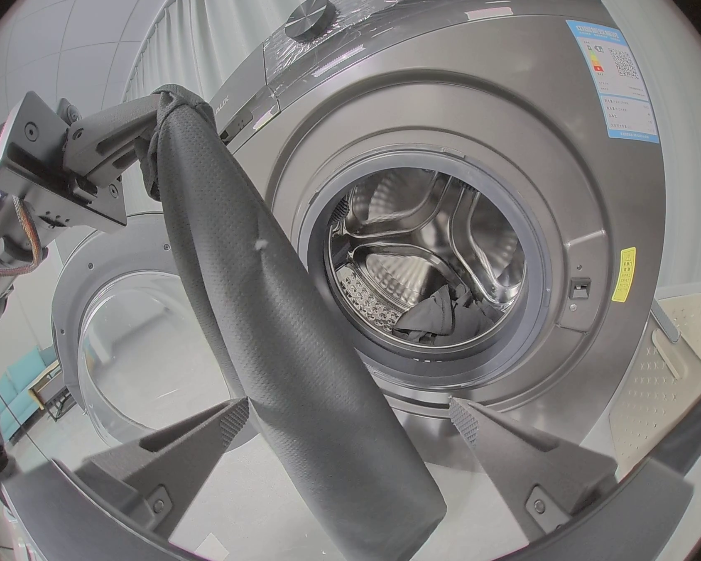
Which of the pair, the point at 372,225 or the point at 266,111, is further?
the point at 372,225

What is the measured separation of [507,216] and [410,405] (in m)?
0.33

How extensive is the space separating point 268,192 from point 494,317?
473 millimetres

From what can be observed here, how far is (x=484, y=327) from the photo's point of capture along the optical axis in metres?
0.37

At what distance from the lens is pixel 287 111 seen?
0.21m

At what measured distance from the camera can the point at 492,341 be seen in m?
0.28

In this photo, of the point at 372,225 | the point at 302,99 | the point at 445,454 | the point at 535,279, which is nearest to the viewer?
the point at 535,279

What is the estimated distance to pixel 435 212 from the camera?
455 mm

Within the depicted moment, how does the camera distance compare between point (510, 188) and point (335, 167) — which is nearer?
point (510, 188)

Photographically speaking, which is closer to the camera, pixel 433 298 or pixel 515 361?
pixel 515 361

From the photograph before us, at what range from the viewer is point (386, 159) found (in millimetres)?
198

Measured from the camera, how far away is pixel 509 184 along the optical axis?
0.513 feet

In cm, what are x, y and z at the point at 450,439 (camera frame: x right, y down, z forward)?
(19.4, 30.1, 32.7)

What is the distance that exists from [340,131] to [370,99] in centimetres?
4.8

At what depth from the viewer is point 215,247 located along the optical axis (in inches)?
3.03

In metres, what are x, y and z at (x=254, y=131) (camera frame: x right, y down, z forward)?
(-0.130, -0.207, 0.247)

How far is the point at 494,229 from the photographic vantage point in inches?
16.63

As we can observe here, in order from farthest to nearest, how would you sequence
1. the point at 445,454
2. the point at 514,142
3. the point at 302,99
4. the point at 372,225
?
the point at 372,225 > the point at 445,454 > the point at 302,99 > the point at 514,142

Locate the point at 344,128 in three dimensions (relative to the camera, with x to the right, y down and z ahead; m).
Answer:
(-0.006, -0.166, 0.209)

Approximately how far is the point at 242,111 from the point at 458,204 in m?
0.43

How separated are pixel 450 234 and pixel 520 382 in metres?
0.33

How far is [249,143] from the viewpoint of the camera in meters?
0.26

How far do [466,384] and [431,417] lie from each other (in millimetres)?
112
